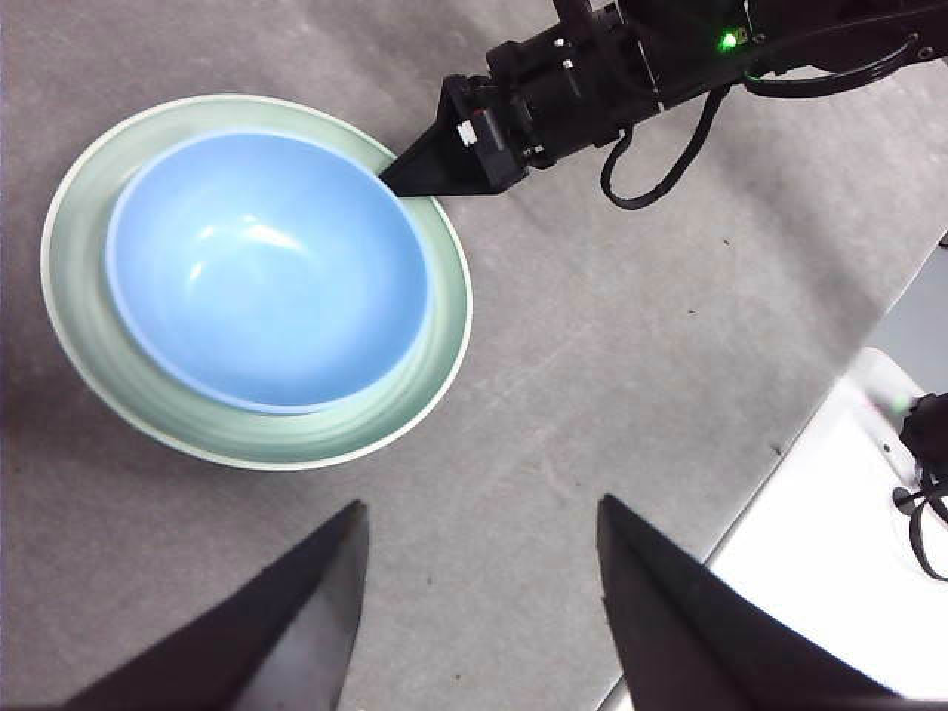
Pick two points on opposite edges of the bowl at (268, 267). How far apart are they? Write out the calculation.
Physical span ~ 14.2 cm
Edge pixels: (105, 273), (425, 273)
Apparent span = 425 - 105 = 320 px
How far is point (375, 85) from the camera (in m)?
0.441
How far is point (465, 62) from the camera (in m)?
0.482
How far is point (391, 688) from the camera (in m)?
0.299
